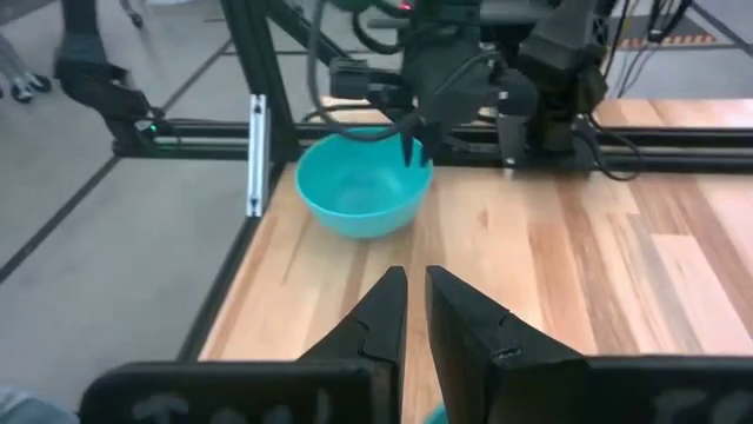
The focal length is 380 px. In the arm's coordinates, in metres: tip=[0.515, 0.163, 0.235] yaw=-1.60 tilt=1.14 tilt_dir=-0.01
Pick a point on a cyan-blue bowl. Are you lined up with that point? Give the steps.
Cyan-blue bowl: pixel (361, 192)
Where the gripper would land if lowered straight down: below the picture
Offset right in the picture ≈ -0.042 m
Offset up in the picture ≈ 0.292 m
Picture right, in the arm's axes = (cos(yaw), sin(yaw)) = (cos(-1.60), sin(-1.60)) = (-0.029, -1.000)
Picture up, in the arm's axes = (-sin(yaw), cos(yaw)) = (1.000, -0.029)
Move = offset right × picture right + offset up × picture up = -0.042 × (-0.029, -1.000) + 0.292 × (1.000, -0.029) = (0.293, 0.034) m
Goal = tip + move = (0.515, 0.163) + (0.293, 0.034) = (0.808, 0.197) m
Distance to move = √(0.293² + 0.034²) = 0.295 m
Lined up (within 0.02 m)? 0.295 ≥ 0.02, so no
